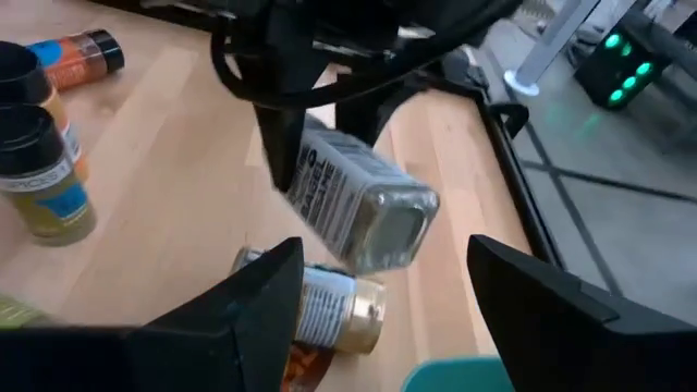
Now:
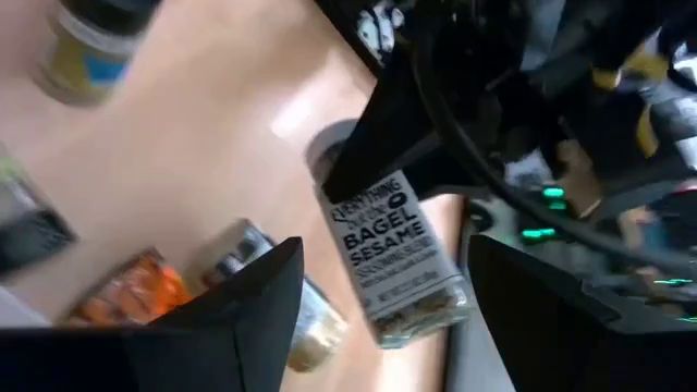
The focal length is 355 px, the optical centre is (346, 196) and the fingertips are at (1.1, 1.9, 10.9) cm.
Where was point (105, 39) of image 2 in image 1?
[43, 179]
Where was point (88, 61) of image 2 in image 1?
[46, 203]
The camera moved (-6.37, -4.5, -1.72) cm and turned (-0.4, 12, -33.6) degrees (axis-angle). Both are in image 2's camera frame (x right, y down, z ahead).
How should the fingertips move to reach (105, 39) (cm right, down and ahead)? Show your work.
Match in image 1: (43, 179)
Lens distortion: small
With the camera's turn undone = (43, 179) rotated by (0.4, -12, 33.6) degrees = (-30, -55)
Disparity in x = -30 − 105 = -135 px
Pixels from centre = -30 − 346 = -376 px
Depth = (focal length × move right − pixels from centre × move ahead) ÷ disparity = (355 × (-6.37) − (-376) × (-1.72)) ÷ (-135) = (-2261.35 − 646.72) ÷ (-135) = -2908.07 ÷ (-135) = 21.5 cm
Right of the camera ≈ -14.8 cm
Down from the camera ≈ -9.7 cm
From the fingertips = (right, down, depth) − fingertips = (-14.8, -9.7, 21.5) − (1.1, 1.9, 10.9) = (-15.9, -11.6, 10.6) cm
Between the fingers? no
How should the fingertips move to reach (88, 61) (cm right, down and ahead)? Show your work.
Match in image 1: (46, 203)
Lens distortion: small
With the camera's turn undone = (46, 203) rotated by (0.4, -12, 33.6) degrees = (-45, -29)
Disparity in x = -45 − 88 = -133 px
Pixels from centre = -45 − 346 = -391 px
Depth = (focal length × move right − pixels from centre × move ahead) ÷ disparity = (355 × (-6.37) − (-391) × (-1.72)) ÷ (-133) = (-2261.35 − 672.52) ÷ (-133) = -2933.87 ÷ (-133) = 22.1 cm
Right of the camera ≈ -16.3 cm
Down from the camera ≈ -8.5 cm
From the fingertips = (right, down, depth) − fingertips = (-16.3, -8.5, 22.1) − (1.1, 1.9, 10.9) = (-17.4, -10.4, 11.2) cm
Between the fingers? no
